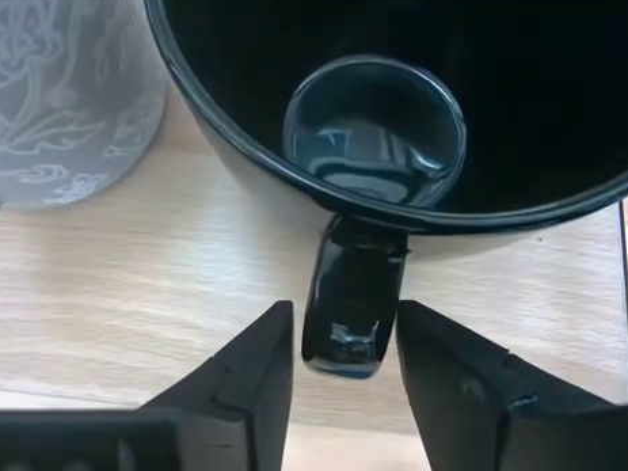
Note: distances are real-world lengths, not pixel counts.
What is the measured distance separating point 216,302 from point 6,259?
7.5cm

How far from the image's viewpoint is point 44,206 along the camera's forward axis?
14.2cm

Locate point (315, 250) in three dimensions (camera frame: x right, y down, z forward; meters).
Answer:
(0.000, 0.005, 0.153)

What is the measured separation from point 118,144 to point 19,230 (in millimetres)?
53

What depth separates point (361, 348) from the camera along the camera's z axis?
0.306ft

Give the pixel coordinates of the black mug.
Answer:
(437, 103)

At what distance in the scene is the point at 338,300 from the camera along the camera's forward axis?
92 mm

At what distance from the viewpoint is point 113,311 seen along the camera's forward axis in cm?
14.5

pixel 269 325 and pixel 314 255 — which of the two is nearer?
pixel 269 325

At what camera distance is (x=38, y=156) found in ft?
0.365

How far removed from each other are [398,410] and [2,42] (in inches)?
5.50

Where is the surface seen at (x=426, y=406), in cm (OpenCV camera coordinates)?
(2.2, 3.4, 8.7)

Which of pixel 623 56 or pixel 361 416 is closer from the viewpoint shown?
pixel 623 56

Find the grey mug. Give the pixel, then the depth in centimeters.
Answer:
[16,87], 8.8 centimeters

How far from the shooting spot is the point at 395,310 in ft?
0.306

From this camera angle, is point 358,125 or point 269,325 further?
point 358,125

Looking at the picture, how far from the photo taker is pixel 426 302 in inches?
5.91

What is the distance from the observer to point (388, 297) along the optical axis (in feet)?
0.300

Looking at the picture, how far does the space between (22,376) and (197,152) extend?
0.312ft
